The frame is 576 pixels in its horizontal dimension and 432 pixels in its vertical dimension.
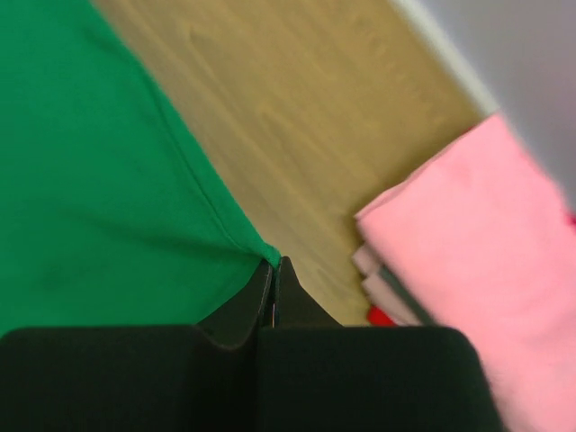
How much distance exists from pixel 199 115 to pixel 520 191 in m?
0.337

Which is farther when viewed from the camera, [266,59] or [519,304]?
[266,59]

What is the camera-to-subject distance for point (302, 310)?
0.292 ft

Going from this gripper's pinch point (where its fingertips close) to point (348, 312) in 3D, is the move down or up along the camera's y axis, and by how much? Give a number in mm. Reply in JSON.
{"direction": "down", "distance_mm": 80}

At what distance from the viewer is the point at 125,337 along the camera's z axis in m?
0.034

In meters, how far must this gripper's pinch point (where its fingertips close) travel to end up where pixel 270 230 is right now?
0.209

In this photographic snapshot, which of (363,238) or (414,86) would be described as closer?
(363,238)

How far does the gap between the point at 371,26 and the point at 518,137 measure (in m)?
0.248

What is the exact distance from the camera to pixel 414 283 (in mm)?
327

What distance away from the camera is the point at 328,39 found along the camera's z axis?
0.403 m

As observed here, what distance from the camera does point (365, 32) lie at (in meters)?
0.419

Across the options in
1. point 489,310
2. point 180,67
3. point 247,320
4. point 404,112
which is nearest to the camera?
point 247,320

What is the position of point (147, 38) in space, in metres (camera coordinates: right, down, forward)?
(-0.141, -0.177, 0.344)

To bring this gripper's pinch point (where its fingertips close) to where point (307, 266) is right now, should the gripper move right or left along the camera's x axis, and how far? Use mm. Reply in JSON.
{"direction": "right", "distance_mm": 23}

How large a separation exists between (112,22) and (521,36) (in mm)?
432

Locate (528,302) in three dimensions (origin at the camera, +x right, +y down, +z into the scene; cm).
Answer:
(22.1, 7.9, 32.3)

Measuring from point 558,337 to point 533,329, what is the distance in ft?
0.092

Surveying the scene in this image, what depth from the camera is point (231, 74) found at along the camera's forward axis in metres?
0.365

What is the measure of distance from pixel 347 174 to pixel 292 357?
0.368 metres

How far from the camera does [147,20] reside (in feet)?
1.135

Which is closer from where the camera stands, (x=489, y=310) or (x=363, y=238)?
(x=489, y=310)

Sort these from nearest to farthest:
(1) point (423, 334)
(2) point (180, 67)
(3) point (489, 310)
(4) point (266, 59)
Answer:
(1) point (423, 334) < (3) point (489, 310) < (2) point (180, 67) < (4) point (266, 59)

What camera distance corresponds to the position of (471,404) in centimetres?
2.9

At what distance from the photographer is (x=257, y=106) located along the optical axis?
14.52 inches

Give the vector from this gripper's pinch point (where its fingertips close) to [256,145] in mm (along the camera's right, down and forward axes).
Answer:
(-29, -94, 214)

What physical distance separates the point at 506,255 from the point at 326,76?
26.3 centimetres

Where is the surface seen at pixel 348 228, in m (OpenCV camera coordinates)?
(0.063, 0.011, 0.382)
